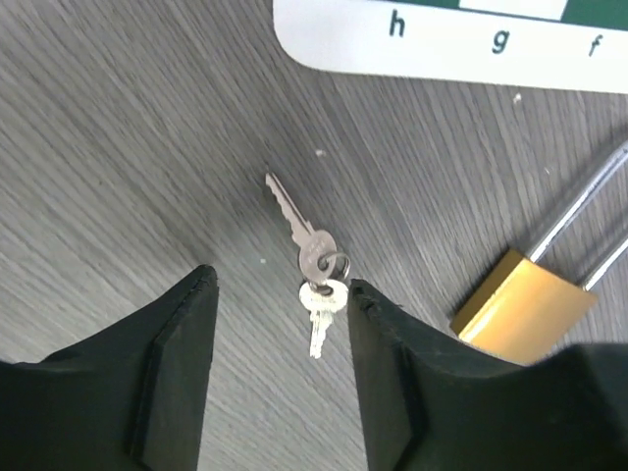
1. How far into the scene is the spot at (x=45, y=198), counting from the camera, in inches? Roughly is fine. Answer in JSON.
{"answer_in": 5}
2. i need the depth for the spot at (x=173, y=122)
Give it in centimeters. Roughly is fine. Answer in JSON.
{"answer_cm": 13}
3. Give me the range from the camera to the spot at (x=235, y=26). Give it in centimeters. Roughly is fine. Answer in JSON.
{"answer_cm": 12}
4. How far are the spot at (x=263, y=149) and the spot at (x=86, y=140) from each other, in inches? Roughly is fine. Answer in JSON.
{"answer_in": 2}
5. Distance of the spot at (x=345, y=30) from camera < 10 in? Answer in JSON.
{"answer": true}
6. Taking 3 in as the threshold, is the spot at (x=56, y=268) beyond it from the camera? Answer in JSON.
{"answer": true}
